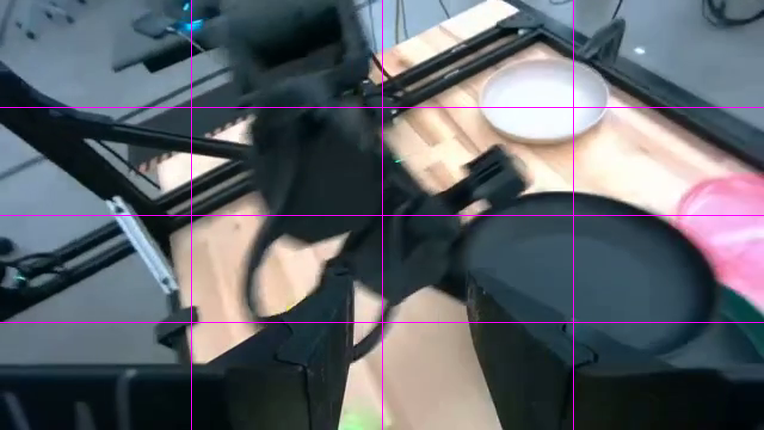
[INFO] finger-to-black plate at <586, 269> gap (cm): 27.1
